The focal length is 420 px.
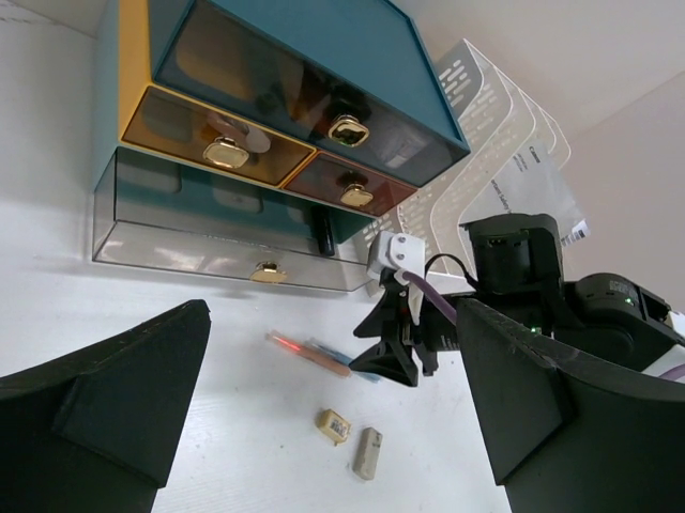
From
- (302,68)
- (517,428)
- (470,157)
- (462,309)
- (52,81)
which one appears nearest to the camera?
(517,428)

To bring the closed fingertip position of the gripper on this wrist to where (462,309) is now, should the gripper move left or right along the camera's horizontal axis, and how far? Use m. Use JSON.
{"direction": "right", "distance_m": 0.046}

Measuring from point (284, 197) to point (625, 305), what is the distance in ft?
1.358

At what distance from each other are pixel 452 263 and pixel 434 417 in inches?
10.73

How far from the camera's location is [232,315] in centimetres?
44.7

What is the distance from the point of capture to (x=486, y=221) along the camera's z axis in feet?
1.217

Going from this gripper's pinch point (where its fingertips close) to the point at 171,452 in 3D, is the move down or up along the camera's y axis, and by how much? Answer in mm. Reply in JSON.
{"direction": "down", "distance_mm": 39}

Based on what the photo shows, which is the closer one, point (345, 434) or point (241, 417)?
point (241, 417)

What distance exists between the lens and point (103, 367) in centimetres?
8.8

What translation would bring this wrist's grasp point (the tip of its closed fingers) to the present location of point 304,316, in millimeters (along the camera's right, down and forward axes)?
(-44, 50, 365)

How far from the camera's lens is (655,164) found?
795mm

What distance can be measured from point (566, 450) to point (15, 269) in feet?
1.310

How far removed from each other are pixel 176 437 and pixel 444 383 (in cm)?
57.4

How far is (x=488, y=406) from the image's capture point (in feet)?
0.386

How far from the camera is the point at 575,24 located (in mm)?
627

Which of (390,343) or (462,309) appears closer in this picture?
(462,309)

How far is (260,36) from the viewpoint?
29.5cm

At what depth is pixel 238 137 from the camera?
374 mm

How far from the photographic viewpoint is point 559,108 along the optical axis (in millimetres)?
803

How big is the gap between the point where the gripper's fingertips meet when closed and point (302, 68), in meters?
0.246

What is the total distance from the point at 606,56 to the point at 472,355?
79.5cm

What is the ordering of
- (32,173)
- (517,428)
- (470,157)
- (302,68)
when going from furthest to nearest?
(470,157)
(32,173)
(302,68)
(517,428)

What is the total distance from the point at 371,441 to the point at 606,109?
0.797 metres

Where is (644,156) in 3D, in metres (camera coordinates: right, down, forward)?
(0.585, -0.207, 0.809)

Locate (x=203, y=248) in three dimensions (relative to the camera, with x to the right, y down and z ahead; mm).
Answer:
(-132, -13, 390)

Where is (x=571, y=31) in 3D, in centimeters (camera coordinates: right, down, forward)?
(34.7, -35.6, 63.8)

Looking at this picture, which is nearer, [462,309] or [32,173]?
[462,309]
